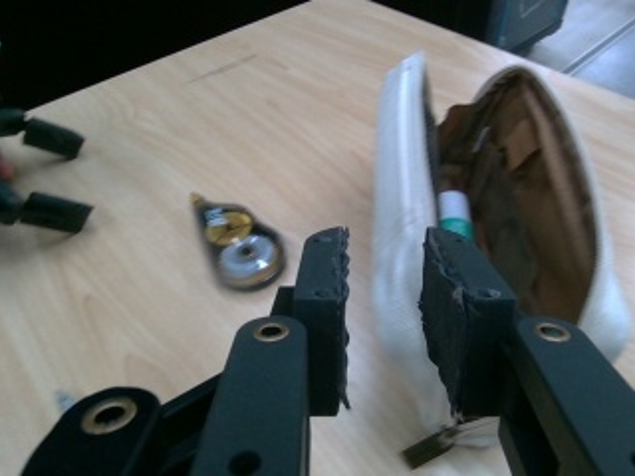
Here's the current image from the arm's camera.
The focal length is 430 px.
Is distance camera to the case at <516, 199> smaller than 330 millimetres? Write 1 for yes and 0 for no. 1
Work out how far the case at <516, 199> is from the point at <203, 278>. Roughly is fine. Approx. 20 centimetres.
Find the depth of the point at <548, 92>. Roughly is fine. Approx. 22 centimetres.
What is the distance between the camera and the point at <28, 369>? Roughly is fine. Approx. 26 centimetres.
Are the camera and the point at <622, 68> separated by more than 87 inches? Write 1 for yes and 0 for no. 0
